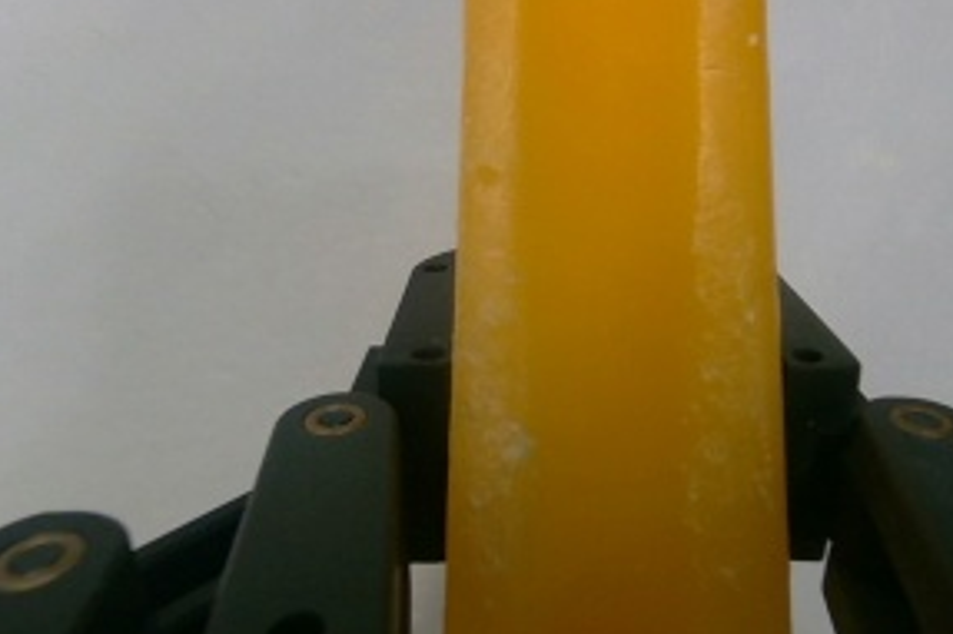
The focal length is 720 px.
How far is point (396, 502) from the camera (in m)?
0.066
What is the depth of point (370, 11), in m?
0.174
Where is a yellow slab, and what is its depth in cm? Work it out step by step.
Location: (615, 492)
Edge pixels: (456, 325), (775, 325)
Span in pixels = 775 - 456 = 319 px
True span: about 3.3 cm
Distance = focal length * true span / span in pixels = 720 * 3.3 / 319 = 7.4 cm
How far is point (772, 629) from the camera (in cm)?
6.8
